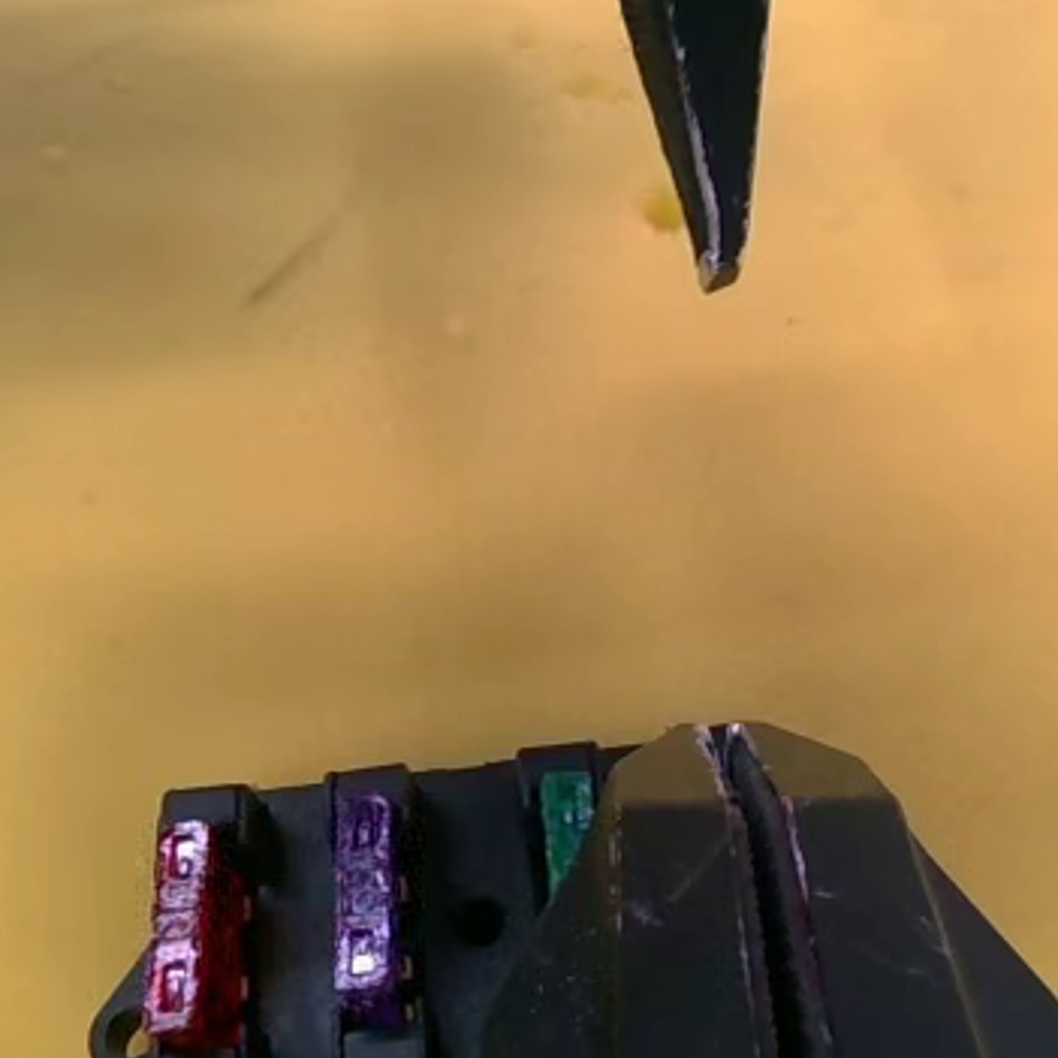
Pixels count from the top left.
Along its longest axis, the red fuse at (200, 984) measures 0.021 metres.
